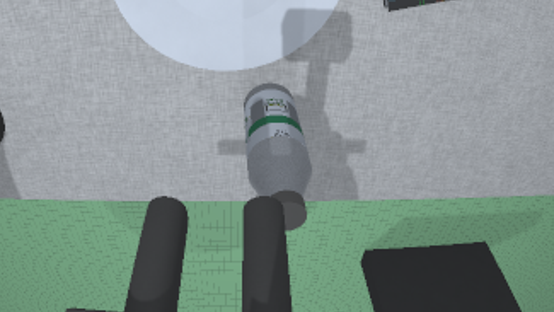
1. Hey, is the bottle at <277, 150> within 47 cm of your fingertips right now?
Yep
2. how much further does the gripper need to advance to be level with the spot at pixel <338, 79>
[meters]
0.293
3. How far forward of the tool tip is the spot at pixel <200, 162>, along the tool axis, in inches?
11.2
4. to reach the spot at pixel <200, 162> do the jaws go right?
Nope
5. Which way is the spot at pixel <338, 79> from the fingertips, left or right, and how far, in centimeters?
right by 10.3
